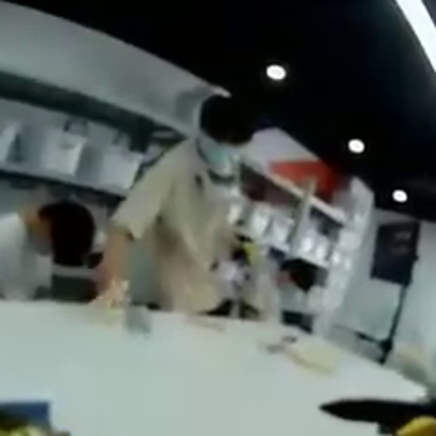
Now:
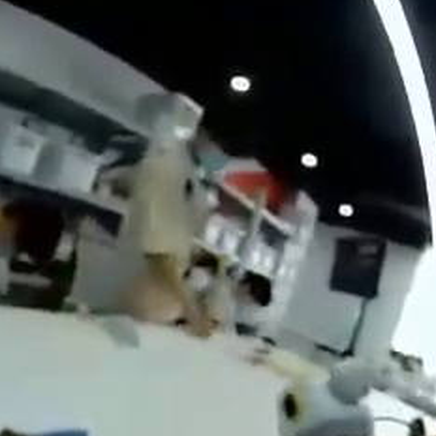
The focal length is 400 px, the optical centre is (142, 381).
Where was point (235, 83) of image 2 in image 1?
[271, 72]
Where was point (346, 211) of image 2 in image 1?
[400, 197]
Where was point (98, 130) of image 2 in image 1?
[140, 128]
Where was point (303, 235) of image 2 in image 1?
[358, 222]
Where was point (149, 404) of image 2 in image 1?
[128, 385]
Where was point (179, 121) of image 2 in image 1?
hidden
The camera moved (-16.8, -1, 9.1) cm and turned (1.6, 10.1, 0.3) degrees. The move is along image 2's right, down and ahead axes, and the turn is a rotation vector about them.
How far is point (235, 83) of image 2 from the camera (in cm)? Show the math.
In image 1: (271, 72)
Lens distortion: too large to triangulate
Depth by eye: about 244.4 cm
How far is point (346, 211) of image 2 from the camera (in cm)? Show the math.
In image 1: (400, 197)
Lens distortion: too large to triangulate
Depth by eye: about 491.2 cm
